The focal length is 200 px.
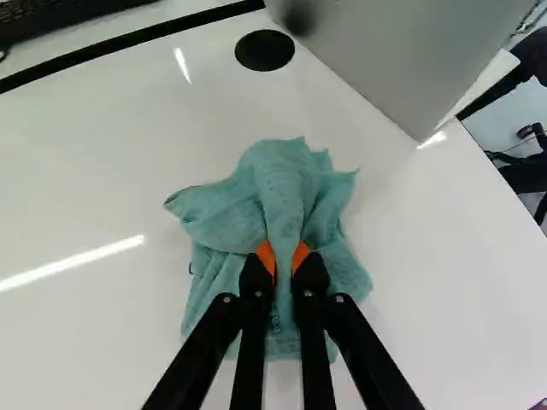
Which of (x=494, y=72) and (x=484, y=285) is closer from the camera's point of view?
(x=484, y=285)

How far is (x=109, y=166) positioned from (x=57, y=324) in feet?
0.56

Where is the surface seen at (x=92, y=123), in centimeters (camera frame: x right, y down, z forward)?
(-24.9, -11.8, 26.3)

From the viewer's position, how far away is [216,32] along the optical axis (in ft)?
1.04

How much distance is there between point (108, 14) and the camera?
332 mm

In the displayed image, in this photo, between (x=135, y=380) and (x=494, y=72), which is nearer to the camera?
(x=135, y=380)

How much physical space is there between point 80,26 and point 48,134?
22.6 centimetres

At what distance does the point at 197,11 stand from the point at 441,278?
512 millimetres

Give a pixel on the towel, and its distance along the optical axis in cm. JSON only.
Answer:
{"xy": [285, 196], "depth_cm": 15.4}

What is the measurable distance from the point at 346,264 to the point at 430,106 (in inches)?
7.00

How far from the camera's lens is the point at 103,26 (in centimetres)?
32.2

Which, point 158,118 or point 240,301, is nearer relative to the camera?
point 240,301

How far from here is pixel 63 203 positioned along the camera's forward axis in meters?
0.23

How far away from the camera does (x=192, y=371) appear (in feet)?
0.29

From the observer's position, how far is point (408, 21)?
0.535ft

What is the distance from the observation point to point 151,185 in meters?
0.23

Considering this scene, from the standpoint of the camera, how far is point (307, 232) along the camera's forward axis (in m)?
0.18

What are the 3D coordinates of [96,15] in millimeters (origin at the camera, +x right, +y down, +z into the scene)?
(-315, -335, 326)
